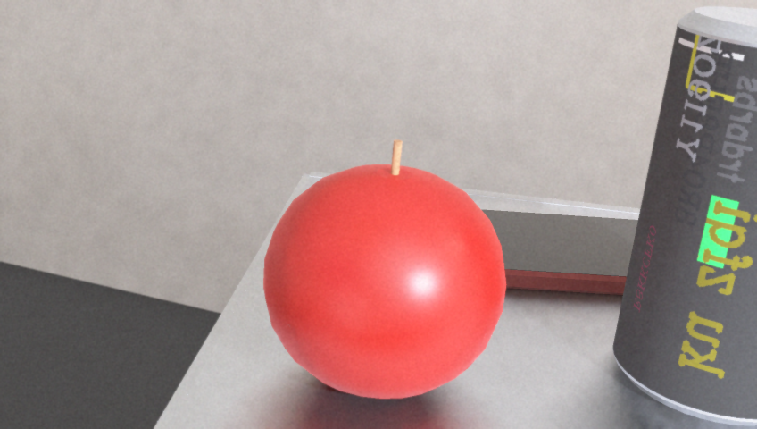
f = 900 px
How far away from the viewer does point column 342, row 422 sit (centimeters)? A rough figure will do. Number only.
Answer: 27
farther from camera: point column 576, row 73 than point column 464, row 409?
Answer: Yes
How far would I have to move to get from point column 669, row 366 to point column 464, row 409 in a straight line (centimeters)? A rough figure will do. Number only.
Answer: 7
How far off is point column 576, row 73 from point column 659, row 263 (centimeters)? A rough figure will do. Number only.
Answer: 231
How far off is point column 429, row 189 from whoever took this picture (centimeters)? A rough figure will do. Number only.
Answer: 26
